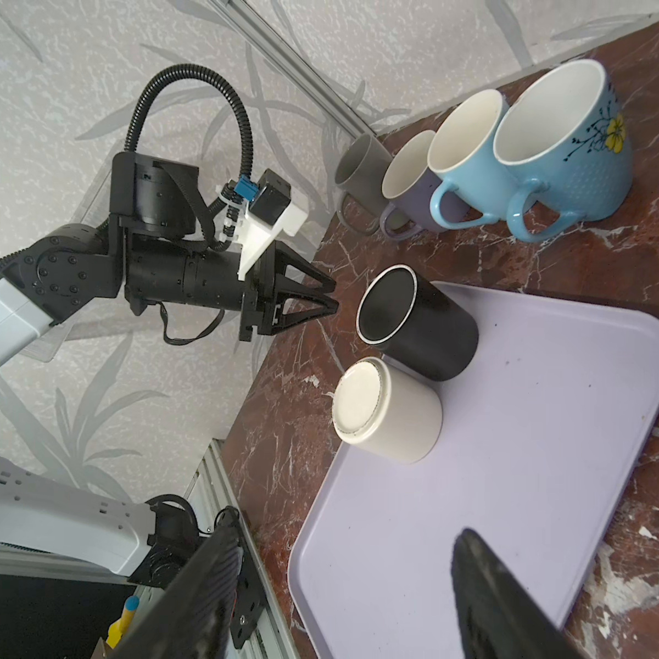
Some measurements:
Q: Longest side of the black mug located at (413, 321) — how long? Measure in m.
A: Taking its longest dimension, the black mug located at (413, 321) measures about 0.123 meters.
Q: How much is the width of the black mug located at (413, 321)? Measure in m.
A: The black mug located at (413, 321) has a width of 0.073 meters.
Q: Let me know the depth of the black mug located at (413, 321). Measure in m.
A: The black mug located at (413, 321) lies at roughly 0.329 meters from the camera.
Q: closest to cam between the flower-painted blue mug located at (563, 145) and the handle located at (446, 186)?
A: Comparing the flower-painted blue mug located at (563, 145) with the handle located at (446, 186), the nearer to the camera is the flower-painted blue mug.
